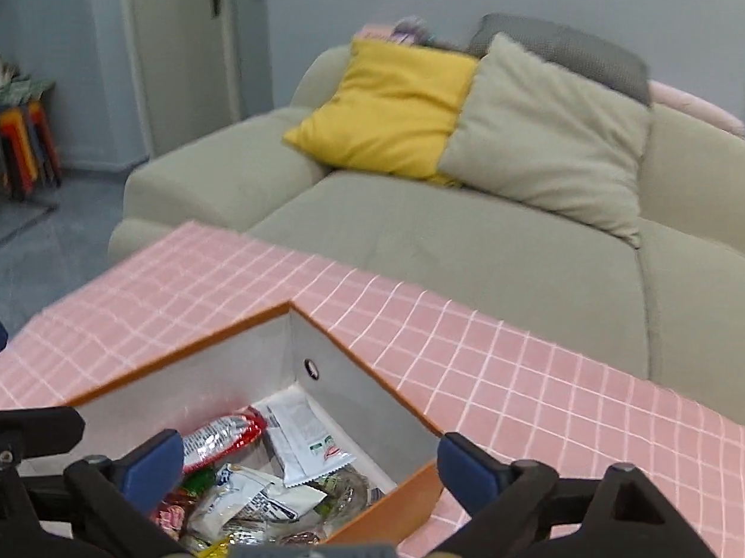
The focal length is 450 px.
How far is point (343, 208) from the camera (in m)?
0.832
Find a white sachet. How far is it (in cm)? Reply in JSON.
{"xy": [304, 442], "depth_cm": 39.9}
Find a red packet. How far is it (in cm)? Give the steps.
Position in the image: (223, 436)
Edge pixels: (210, 422), (228, 456)
Size in pixels = sqrt((228 - 210)^2 + (456 - 422)^2) = 38 px
Physical size: about 3.4 cm
Depth = focal length * physical size / size in pixels = 450 * 3.4 / 38 = 40.3 cm
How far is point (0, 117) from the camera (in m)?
1.796
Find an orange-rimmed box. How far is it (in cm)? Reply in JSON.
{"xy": [176, 359], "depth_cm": 37.8}
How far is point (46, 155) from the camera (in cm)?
211.1
